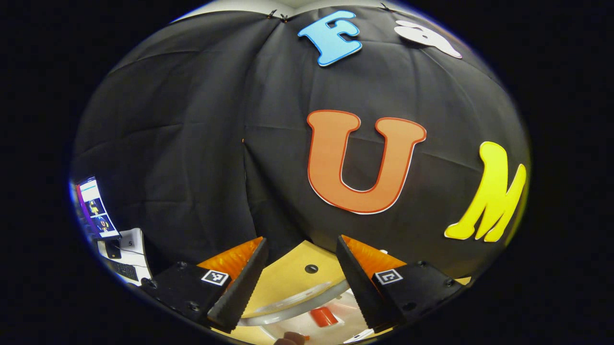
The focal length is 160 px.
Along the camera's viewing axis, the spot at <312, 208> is 0.470 metres out.
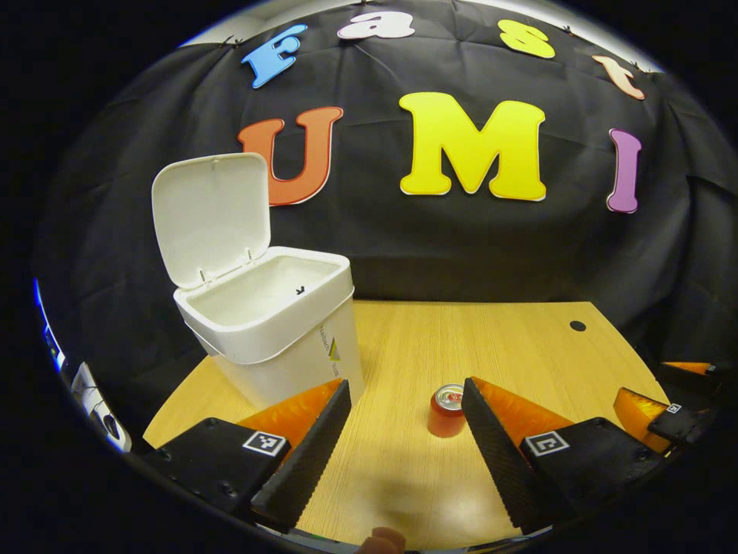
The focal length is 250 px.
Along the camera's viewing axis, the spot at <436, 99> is 0.411 metres out.
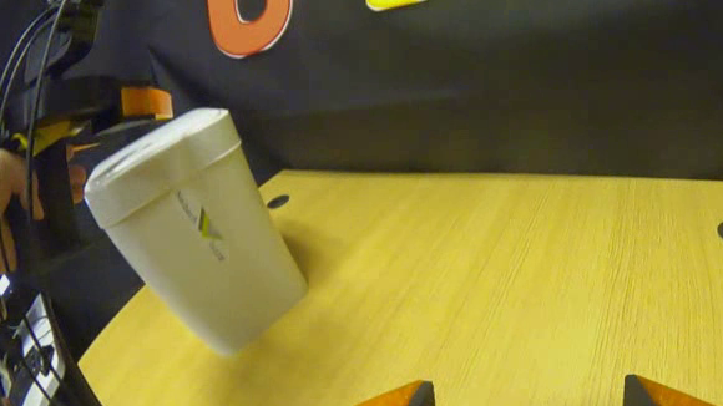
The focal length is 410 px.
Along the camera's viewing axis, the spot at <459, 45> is 0.524 metres out.
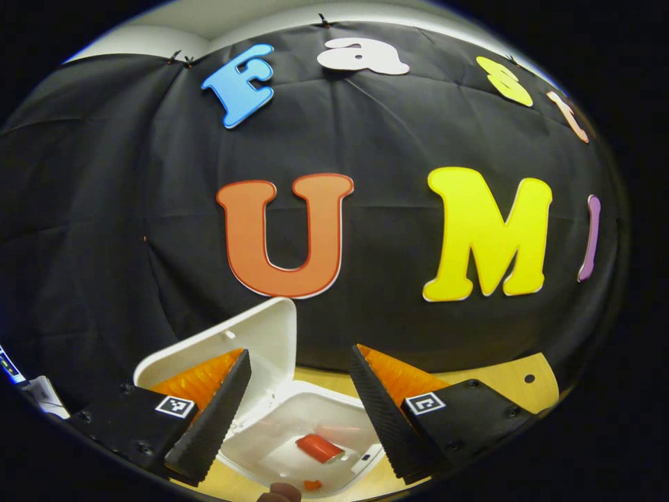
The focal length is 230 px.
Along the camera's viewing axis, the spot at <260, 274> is 0.474 metres out.
